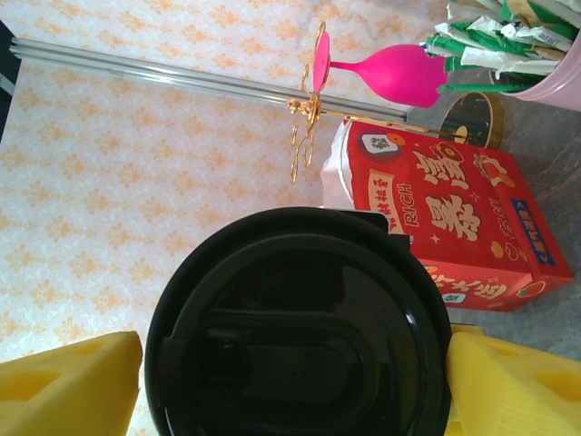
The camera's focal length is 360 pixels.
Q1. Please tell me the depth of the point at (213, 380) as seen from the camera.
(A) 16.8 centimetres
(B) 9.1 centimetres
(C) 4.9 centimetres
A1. (B) 9.1 centimetres

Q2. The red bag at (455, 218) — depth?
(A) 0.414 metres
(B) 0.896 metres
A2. (A) 0.414 metres

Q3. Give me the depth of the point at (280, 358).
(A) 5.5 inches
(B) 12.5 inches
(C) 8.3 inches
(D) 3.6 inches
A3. (D) 3.6 inches

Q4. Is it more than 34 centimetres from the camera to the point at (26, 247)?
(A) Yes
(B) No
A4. (A) Yes

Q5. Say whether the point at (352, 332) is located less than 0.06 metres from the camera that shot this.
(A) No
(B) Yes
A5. (A) No

